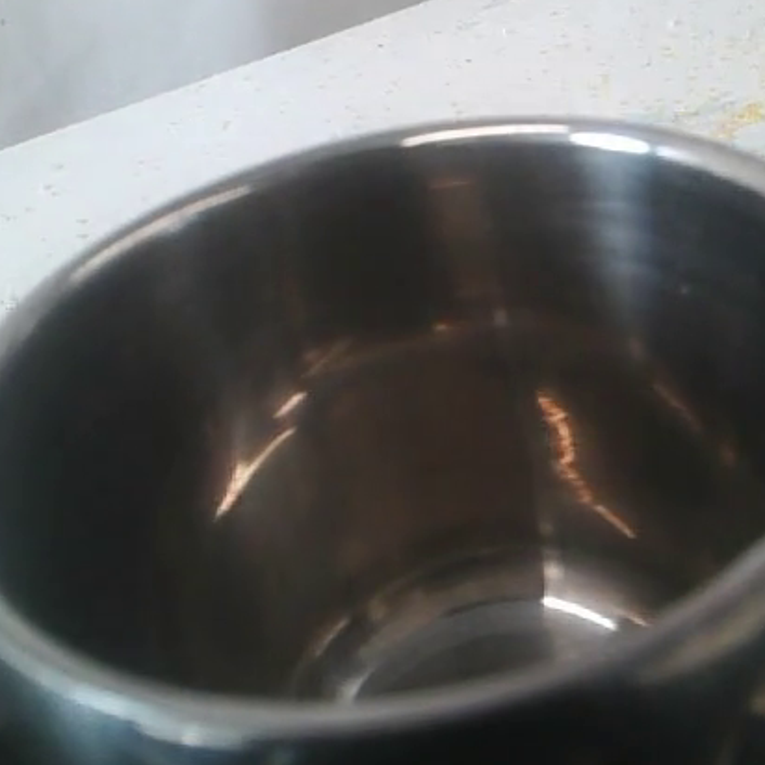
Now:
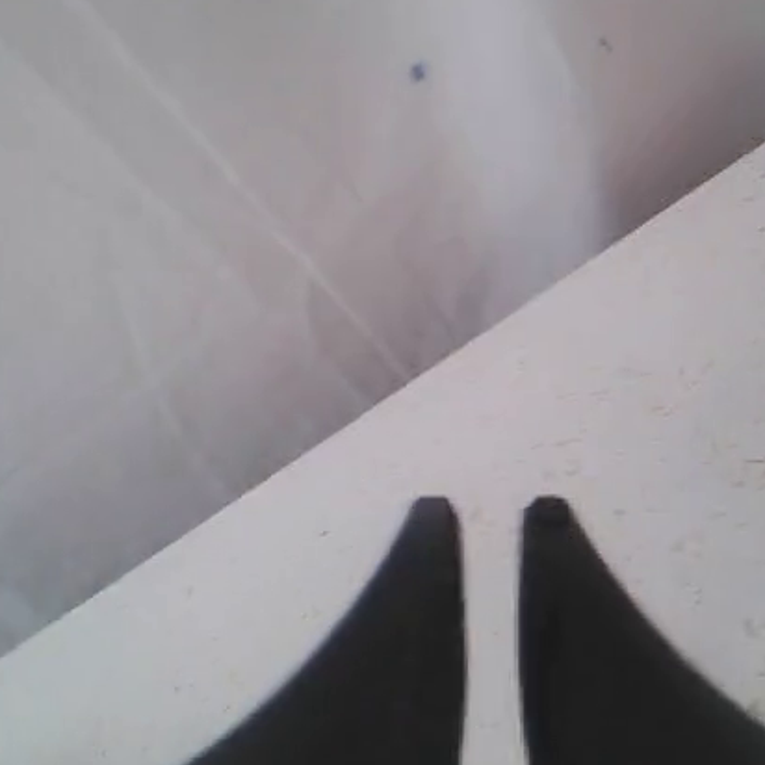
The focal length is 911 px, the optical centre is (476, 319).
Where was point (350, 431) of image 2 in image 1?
out of view
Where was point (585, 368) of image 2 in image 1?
[159, 195]
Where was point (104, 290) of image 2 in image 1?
out of view
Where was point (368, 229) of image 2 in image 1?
out of view
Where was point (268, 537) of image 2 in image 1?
out of view
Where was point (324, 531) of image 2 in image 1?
out of view
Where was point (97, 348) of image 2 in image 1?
out of view
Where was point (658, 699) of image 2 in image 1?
on the gripper
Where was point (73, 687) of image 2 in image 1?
out of view
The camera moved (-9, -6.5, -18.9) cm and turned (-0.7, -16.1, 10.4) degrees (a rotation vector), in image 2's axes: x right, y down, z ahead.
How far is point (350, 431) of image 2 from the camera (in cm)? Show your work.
Same point in image 1: out of view, so can't triangulate
Depth by eye ≈ 61.1 cm
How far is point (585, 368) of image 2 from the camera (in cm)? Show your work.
Same point in image 1: (159, 195)
Lens distortion: small
With the camera's turn undone = (159, 195) rotated by (0.7, 16.1, -10.4) degrees = (408, 225)
Shift in x = 408 - 585 = -177 px
Pixels from centre = 408 - 476 = -68 px
Depth = (focal length · move right - pixels from centre · move ahead) / shift = (911 · (-9) - (-68) · (-18.9)) / (-177) = (-8199 - 1285.2) / (-177) = -9484.2 / (-177) = 53.6 cm
